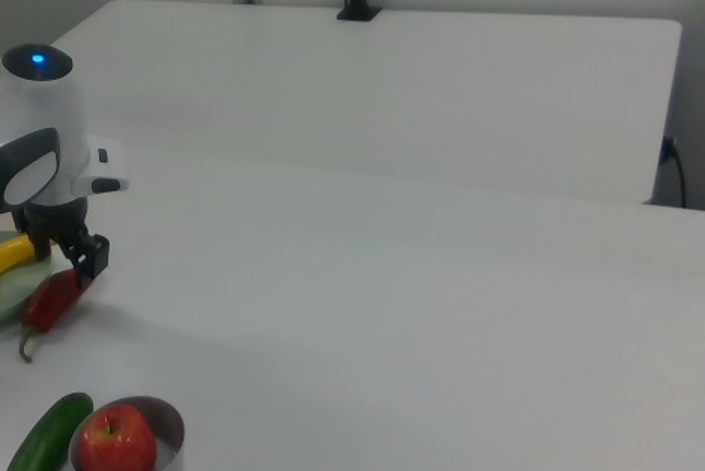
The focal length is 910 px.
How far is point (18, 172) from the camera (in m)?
0.890
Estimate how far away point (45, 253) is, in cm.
118.9
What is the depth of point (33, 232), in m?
1.126
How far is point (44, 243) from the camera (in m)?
1.173
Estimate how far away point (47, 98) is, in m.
0.904
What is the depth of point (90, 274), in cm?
111.2
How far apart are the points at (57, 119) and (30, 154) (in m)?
0.052
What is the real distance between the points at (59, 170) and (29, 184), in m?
0.072
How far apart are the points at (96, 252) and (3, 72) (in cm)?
26.8
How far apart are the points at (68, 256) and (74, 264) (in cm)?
1.8
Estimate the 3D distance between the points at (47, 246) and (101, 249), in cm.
12.6
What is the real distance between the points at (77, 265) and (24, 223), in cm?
9.8
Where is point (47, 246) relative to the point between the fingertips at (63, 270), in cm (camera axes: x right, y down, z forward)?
-2.2, -3.1, 0.1
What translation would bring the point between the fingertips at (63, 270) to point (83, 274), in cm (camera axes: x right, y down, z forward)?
3.2, 0.2, -4.4
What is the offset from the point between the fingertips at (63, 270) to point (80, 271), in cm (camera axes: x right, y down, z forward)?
3.1, -0.2, -5.7
